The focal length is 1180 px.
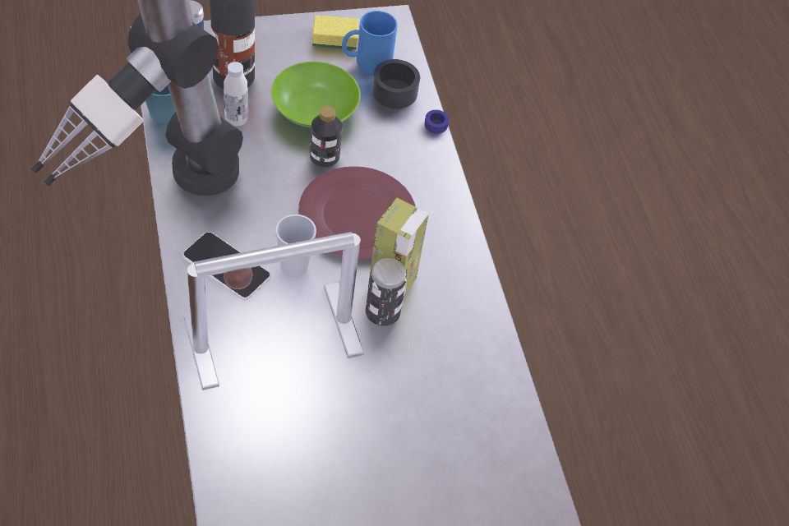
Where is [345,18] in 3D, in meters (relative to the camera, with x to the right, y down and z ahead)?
(-0.107, -0.535, 2.588)

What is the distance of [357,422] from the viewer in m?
2.038

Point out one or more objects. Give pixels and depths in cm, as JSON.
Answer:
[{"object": "plate", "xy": [351, 203], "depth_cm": 232.0}, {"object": "jar", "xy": [385, 292], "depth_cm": 206.9}]

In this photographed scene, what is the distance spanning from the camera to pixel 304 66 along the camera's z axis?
248.3 cm

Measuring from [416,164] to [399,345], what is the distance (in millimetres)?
438

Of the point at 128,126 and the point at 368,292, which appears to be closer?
the point at 128,126

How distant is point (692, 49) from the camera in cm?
402.3

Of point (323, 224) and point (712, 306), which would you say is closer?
point (323, 224)

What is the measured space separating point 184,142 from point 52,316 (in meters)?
1.125

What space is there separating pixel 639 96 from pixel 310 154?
1.805 meters

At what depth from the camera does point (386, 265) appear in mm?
2078

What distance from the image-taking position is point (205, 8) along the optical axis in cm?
391.3

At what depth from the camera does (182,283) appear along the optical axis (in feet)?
7.131

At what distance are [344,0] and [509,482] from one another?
7.856 ft

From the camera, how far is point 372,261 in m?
2.142

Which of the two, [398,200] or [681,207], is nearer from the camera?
[398,200]

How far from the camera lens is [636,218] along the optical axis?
355.2cm

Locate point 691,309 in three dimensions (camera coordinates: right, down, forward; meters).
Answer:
(0.846, 0.132, 3.369)
